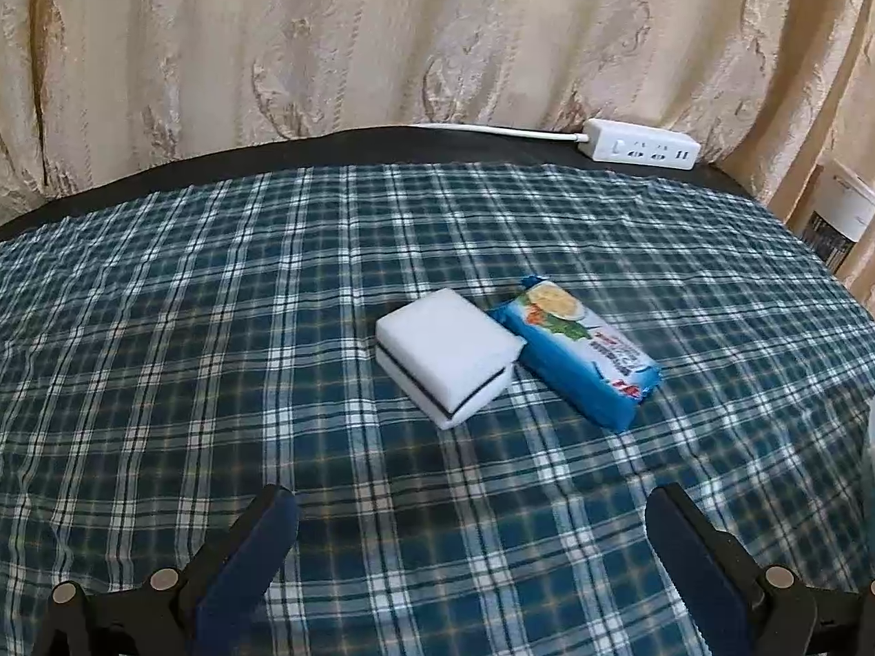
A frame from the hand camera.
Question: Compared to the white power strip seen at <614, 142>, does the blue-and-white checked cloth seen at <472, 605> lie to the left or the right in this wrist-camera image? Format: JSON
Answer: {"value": "left"}

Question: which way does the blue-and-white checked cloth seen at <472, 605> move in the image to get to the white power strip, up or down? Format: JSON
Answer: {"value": "up"}

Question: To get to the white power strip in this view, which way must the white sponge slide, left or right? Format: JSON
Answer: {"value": "right"}

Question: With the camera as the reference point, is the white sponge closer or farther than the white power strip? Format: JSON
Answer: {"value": "closer"}

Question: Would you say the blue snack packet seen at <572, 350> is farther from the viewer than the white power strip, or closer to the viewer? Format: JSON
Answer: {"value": "closer"}

